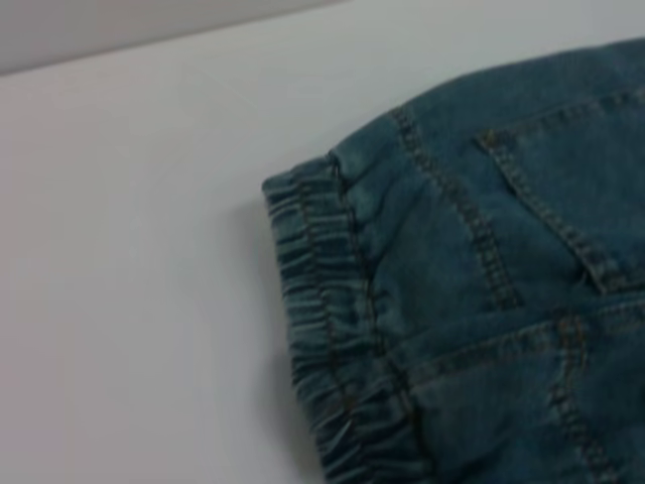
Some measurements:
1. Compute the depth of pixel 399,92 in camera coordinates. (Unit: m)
About 0.386 meters.
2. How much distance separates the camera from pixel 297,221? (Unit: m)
About 0.295 meters.
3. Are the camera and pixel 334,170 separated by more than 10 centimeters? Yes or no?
Yes.
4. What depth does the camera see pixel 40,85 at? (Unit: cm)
About 40.5 centimeters.
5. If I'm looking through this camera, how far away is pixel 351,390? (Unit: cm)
About 25.9 centimeters.
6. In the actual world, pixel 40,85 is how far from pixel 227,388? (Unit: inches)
About 9.9 inches.
